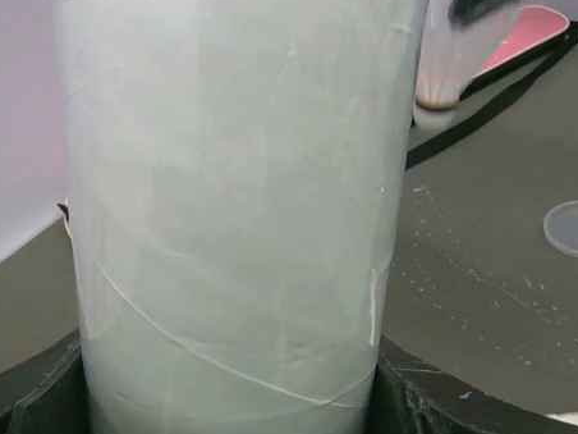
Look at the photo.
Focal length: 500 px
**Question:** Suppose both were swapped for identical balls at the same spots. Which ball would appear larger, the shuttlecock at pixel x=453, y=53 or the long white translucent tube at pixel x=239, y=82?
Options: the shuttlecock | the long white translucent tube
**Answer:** the long white translucent tube

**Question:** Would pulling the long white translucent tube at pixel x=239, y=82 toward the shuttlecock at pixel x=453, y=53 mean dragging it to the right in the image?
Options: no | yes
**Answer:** yes

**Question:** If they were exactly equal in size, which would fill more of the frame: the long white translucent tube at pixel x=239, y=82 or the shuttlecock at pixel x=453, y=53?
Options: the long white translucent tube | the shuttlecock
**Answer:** the long white translucent tube

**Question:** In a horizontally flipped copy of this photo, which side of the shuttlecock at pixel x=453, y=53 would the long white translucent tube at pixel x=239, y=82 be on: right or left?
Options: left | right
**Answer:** right

